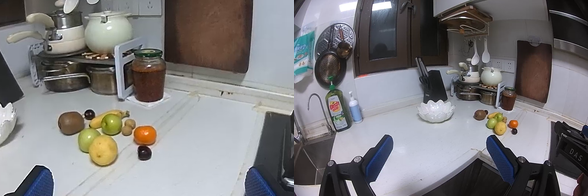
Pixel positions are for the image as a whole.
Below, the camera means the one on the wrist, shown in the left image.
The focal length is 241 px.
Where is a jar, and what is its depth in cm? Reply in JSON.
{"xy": [148, 79], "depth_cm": 67.6}
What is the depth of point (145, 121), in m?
0.606
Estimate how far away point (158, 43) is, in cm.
79.3
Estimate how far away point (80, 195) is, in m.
0.364
